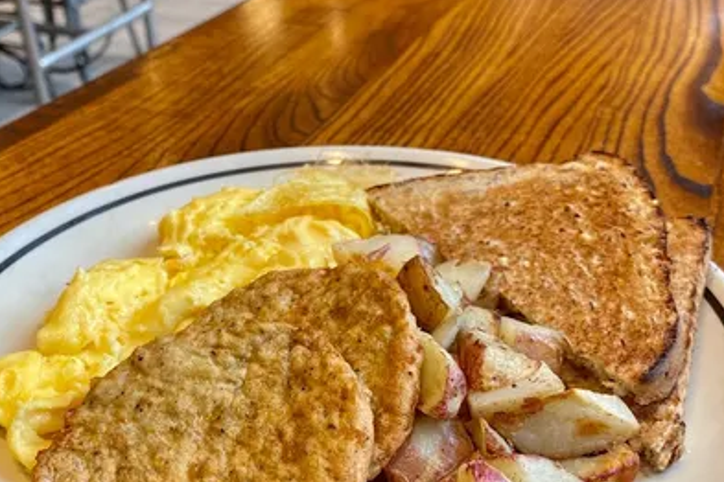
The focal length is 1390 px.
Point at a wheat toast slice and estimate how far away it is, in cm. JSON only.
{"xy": [564, 256], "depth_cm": 44.1}
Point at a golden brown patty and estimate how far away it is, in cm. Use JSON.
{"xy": [199, 475], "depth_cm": 34.3}
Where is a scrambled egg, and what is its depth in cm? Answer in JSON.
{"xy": [161, 297], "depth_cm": 44.7}
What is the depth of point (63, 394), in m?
0.411
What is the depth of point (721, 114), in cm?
60.5
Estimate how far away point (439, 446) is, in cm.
35.8
